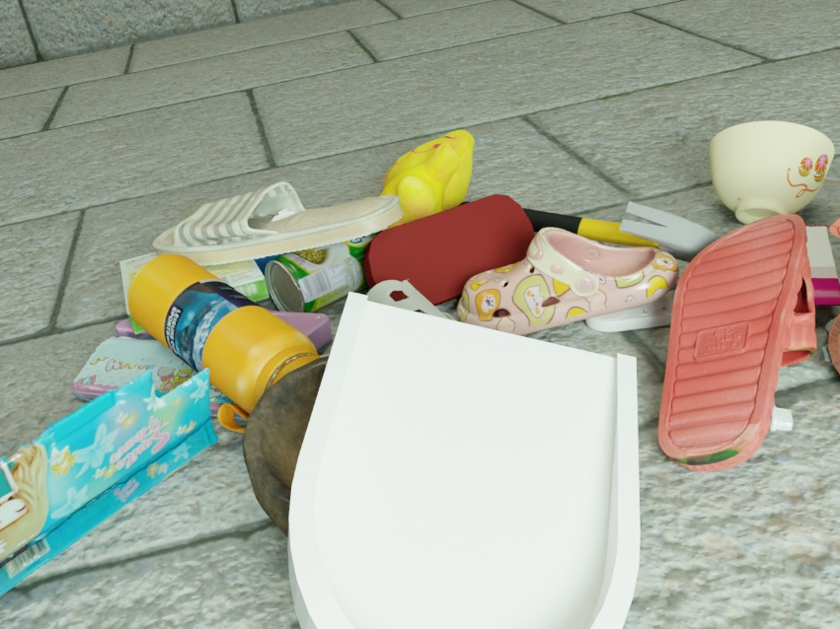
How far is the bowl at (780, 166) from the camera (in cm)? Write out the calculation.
Edge pixels: (709, 154), (834, 154)
Physical size across the line of sight ≈ 12.6 cm
Size in the image = 834 - 709 = 125 px
Focal length ≈ 910 px
Depth = focal length × physical size / size in the image = 910 × 12.6 / 125 = 91.7 cm
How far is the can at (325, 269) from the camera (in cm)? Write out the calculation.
Edge pixels: (277, 309), (373, 236)
Physical size across the line of sight ≈ 12.1 cm
Size in the image = √((373 - 277)² + (309 - 236)²) = 121 px
Depth = focal length × physical size / size in the image = 910 × 12.1 / 121 = 91.0 cm
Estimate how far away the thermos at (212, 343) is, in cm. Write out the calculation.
Edge pixels: (150, 260), (271, 388)
Physical size across the line of sight ≈ 14.5 cm
Size in the image = √((271 - 150)² + (388 - 260)²) = 176 px
Depth = focal length × physical size / size in the image = 910 × 14.5 / 176 = 75.0 cm
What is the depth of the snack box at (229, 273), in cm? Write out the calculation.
Edge pixels: (124, 304), (260, 268)
Physical size across the line of sight ≈ 14.3 cm
Size in the image = √((260 - 124)² + (304 - 268)²) = 141 px
Depth = focal length × physical size / size in the image = 910 × 14.3 / 141 = 92.3 cm
